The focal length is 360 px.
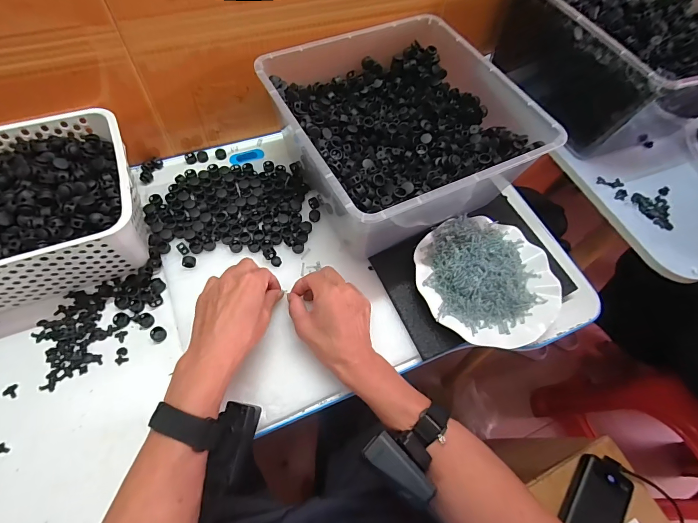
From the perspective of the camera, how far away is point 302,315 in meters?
0.419

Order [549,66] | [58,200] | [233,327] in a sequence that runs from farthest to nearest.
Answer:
[549,66], [58,200], [233,327]

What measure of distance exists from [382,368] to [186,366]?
20.1 cm

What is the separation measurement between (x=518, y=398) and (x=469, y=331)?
820 mm

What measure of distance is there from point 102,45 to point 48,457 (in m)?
0.514

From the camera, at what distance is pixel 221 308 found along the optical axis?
364 mm

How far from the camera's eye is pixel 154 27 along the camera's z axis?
41.3 cm

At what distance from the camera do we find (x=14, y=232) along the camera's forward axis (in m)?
0.378

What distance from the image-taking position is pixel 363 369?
1.268 ft

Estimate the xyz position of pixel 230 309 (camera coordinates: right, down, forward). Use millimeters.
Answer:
(-121, 48, 361)

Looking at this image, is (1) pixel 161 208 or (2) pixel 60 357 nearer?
(2) pixel 60 357

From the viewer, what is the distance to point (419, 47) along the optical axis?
1.853ft

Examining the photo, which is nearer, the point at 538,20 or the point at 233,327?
the point at 233,327

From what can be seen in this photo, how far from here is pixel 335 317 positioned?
39.5 centimetres

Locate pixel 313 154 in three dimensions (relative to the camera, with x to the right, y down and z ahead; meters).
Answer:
(-0.041, -0.121, 0.402)

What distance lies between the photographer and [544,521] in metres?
0.320

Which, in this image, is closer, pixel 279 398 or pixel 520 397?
pixel 279 398

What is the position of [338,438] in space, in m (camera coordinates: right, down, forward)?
(-0.017, 0.276, 0.564)

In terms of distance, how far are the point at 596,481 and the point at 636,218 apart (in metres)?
0.406

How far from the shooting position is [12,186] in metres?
0.404

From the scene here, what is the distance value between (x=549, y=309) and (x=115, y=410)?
53.5 cm

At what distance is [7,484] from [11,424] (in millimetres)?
58

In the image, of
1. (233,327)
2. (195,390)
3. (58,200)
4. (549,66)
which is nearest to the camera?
(195,390)
